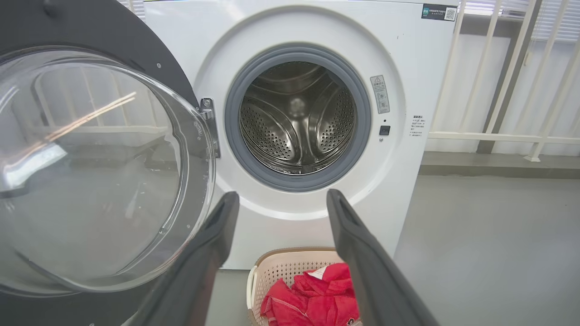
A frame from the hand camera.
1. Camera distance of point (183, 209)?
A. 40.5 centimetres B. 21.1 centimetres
A
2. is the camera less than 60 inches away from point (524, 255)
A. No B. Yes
B
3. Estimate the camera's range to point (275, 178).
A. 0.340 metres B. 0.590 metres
B
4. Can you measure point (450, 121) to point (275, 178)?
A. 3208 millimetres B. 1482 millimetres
B
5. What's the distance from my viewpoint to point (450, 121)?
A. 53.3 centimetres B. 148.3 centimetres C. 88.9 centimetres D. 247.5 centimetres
B
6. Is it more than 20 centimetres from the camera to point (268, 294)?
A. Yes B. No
A
